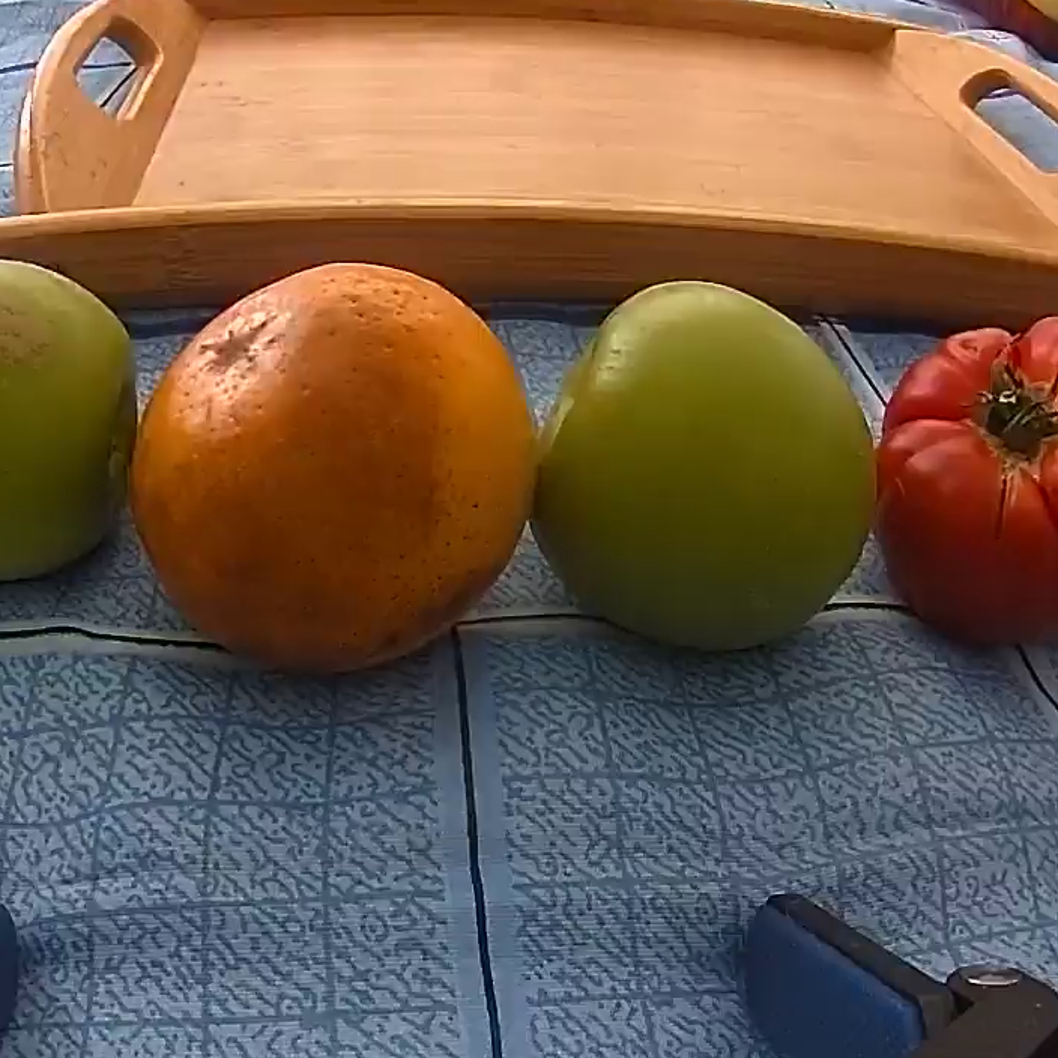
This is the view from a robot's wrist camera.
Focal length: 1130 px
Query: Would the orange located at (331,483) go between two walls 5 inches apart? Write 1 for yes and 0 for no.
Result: 1
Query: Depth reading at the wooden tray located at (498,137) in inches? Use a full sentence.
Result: From where the picture was taken, the wooden tray located at (498,137) is about 12.9 inches away.
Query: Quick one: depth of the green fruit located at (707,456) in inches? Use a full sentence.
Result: The distance between the lens and the green fruit located at (707,456) is 6.4 inches.
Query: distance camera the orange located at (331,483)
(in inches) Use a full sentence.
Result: The depth of the orange located at (331,483) is 6.0 inches.
